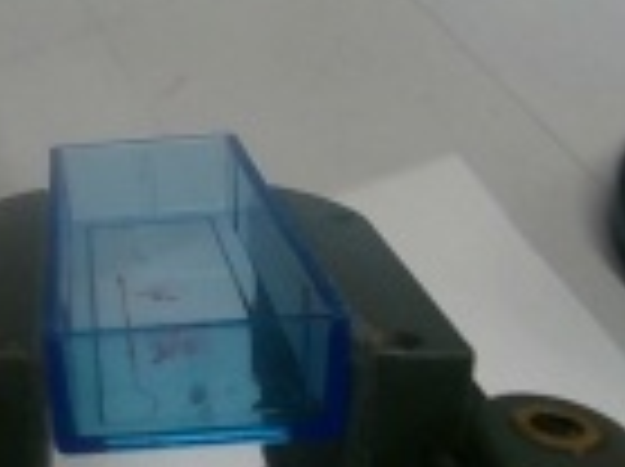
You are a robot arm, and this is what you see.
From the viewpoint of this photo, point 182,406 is 8.0 centimeters away.
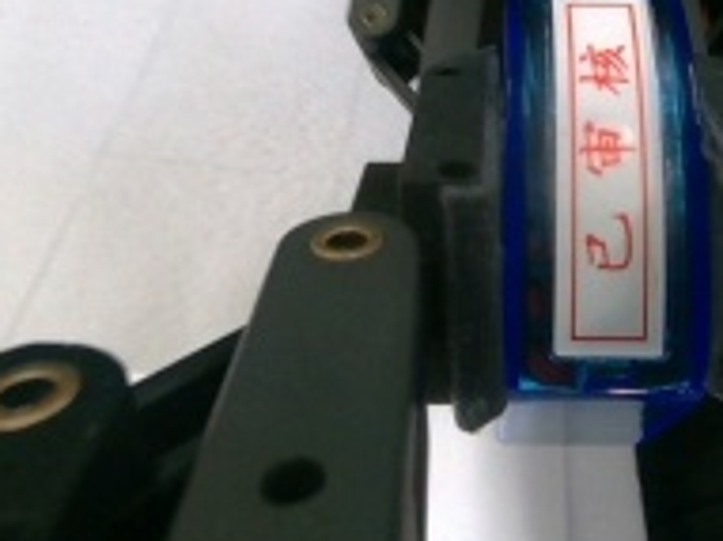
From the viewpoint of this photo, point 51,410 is 6.7 centimeters away.
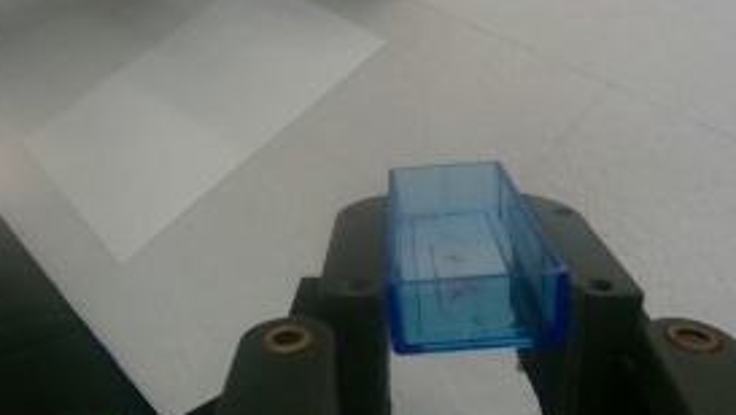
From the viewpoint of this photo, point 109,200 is 25.4 centimeters away.
